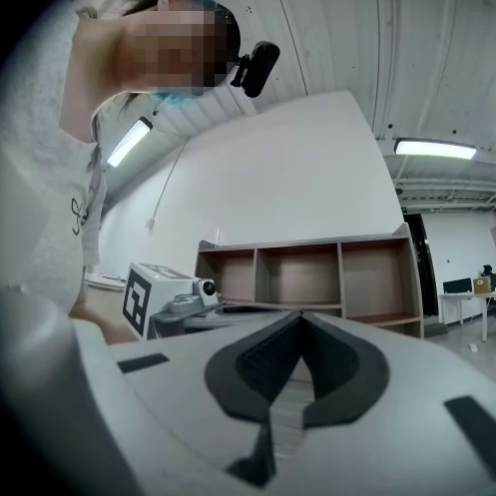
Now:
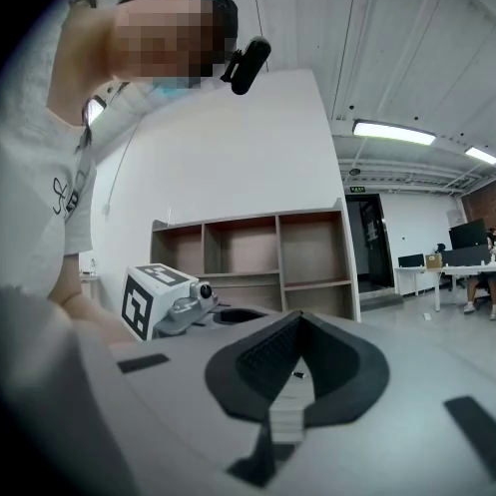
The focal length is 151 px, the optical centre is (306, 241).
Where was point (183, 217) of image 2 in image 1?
[230, 238]
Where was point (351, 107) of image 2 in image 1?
[390, 126]
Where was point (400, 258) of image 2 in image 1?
[445, 284]
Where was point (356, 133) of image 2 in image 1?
[398, 152]
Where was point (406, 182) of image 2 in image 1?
[448, 199]
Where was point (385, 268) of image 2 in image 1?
[429, 295]
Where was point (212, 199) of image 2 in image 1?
[262, 221]
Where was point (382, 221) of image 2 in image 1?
[425, 242]
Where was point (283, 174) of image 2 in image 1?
[337, 197]
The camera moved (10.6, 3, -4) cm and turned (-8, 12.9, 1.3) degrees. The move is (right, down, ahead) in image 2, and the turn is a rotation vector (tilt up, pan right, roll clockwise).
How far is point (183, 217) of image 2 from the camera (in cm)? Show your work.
In image 1: (230, 238)
Lens distortion: too large to triangulate
Estimated depth ≈ 69.5 cm
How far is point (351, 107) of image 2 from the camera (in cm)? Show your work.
In image 1: (390, 126)
Lens distortion: too large to triangulate
Estimated depth ≈ 145.2 cm
